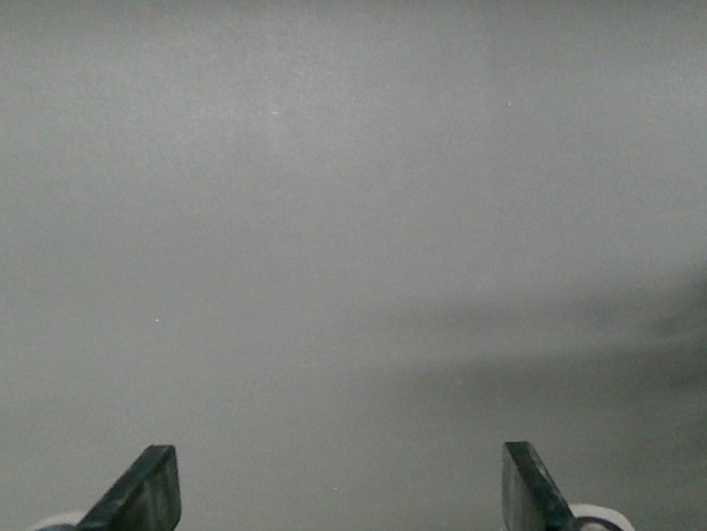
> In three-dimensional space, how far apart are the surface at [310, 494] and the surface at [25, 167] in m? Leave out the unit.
0.461
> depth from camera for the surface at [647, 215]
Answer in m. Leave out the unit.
0.552
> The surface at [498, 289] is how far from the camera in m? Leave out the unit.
0.572
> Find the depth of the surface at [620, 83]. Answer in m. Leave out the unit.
0.533
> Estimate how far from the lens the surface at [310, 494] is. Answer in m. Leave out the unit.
0.621
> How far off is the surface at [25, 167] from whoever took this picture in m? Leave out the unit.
0.582
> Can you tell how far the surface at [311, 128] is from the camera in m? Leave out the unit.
0.558
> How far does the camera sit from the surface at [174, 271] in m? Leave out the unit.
0.590
